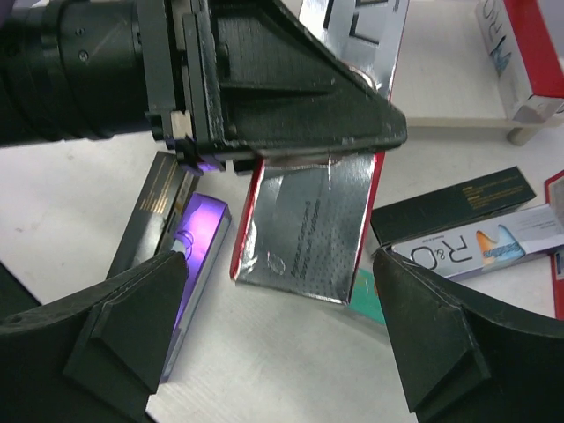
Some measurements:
<question>Can you tell me whether point column 55, row 132 or point column 509, row 58 is closer to the camera?
(a) point column 509, row 58
(b) point column 55, row 132</question>
<answer>b</answer>
<question>Can you tell me whether point column 117, row 175 or point column 209, row 19 is closer to the camera?
(a) point column 209, row 19
(b) point column 117, row 175</question>
<answer>a</answer>
<question>Can you tell me whether point column 174, row 104 or point column 546, row 206 is closer to the camera?
(a) point column 546, row 206
(b) point column 174, row 104</question>
<answer>b</answer>
<question>How much distance separates the camera from point column 450, row 271?
(a) 341 mm
(b) 215 mm</question>
<answer>a</answer>
